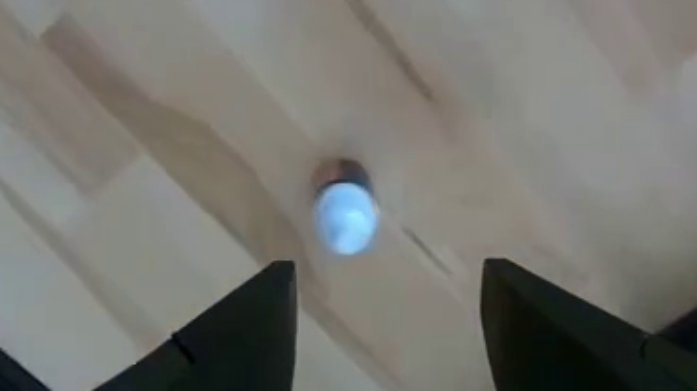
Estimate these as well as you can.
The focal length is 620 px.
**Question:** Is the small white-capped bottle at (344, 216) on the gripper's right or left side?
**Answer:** left

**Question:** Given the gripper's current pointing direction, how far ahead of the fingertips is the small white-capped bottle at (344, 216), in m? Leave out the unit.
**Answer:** 0.068

